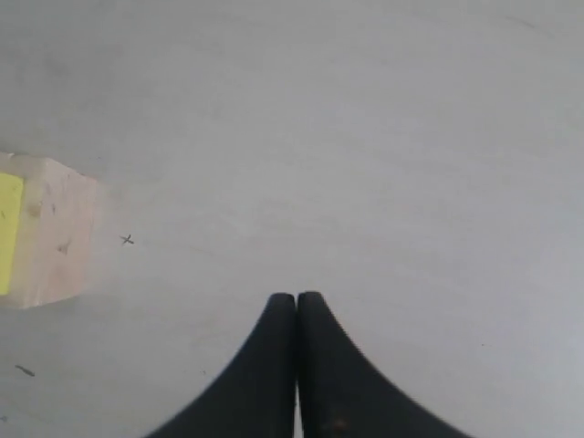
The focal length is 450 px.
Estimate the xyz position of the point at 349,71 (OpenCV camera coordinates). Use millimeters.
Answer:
(45, -99, 344)

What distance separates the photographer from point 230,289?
31.6cm

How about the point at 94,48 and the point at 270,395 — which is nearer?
the point at 270,395

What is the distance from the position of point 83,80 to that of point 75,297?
15.2cm

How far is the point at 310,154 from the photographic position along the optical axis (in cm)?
33.3

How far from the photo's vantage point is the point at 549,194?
346 mm

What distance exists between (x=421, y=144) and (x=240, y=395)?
0.300 m

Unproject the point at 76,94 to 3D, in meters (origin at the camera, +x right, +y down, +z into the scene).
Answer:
(-0.152, -0.076, 0.322)

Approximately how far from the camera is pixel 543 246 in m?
0.340

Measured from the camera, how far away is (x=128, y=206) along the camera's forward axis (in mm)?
317

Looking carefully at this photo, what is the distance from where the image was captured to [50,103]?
32.0 centimetres

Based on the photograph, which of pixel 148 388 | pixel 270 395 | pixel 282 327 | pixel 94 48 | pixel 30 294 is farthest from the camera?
pixel 94 48

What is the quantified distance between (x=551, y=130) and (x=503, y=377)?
191 millimetres

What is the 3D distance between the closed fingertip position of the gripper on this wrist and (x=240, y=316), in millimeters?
203

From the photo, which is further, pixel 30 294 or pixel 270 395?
pixel 30 294

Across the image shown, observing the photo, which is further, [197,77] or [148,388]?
[197,77]

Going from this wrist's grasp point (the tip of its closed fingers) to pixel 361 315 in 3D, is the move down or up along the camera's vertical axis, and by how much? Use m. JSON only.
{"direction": "down", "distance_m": 0.048}

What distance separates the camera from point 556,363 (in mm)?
330

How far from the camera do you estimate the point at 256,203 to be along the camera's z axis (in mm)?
325

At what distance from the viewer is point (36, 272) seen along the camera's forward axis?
241 mm

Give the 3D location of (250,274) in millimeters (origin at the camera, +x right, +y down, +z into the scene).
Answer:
(-29, 52, 319)

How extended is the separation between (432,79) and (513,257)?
5.81 inches

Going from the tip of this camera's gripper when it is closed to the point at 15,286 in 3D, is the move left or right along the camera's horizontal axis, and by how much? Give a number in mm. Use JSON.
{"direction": "left", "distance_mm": 140}

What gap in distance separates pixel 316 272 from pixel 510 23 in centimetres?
25.2

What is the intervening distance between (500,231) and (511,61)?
13.5 centimetres

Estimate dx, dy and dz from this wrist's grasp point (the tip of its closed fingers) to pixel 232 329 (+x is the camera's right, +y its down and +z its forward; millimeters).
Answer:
(-42, 56, 193)

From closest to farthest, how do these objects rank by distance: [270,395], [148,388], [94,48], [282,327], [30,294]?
[270,395] → [282,327] → [30,294] → [148,388] → [94,48]
